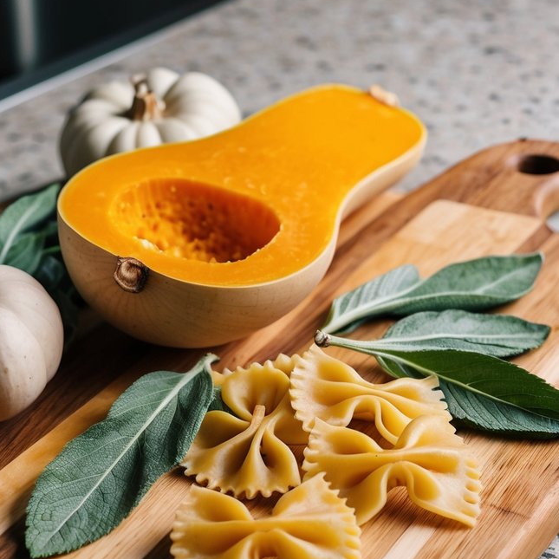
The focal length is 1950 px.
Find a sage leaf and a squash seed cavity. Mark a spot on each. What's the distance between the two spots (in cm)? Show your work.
Sage leaf: at (438, 289), depth ≈ 88.5 cm
Squash seed cavity: at (195, 221), depth ≈ 88.5 cm
Gap in the image plane ≈ 11.5 cm
Depth gap = 88.5 - 88.5 = 0.0 cm
Total distance = sqrt(gap in the image plane^2 + depth gap^2) = sqrt(11.5^2 + 0.0^2) = 11.5 cm
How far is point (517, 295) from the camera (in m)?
0.883
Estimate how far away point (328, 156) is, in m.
0.910
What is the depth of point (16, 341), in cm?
79.4
